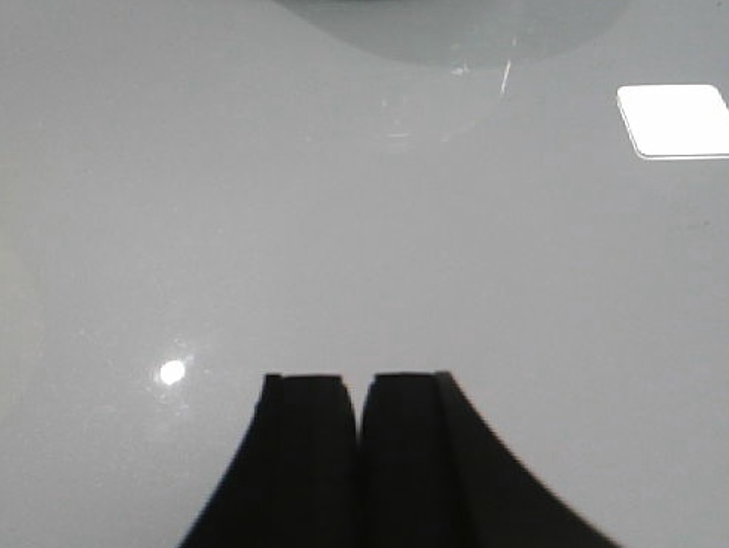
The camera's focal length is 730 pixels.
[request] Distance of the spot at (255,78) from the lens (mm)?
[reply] The camera is 471 millimetres from the spot at (255,78).
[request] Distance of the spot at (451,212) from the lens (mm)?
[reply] The camera is 391 millimetres from the spot at (451,212).
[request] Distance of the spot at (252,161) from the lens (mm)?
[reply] The camera is 419 millimetres from the spot at (252,161).
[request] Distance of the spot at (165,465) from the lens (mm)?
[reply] The camera is 306 millimetres from the spot at (165,465).
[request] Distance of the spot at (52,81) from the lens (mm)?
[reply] The camera is 471 millimetres from the spot at (52,81).
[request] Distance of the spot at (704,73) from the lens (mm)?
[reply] The camera is 466 millimetres from the spot at (704,73).
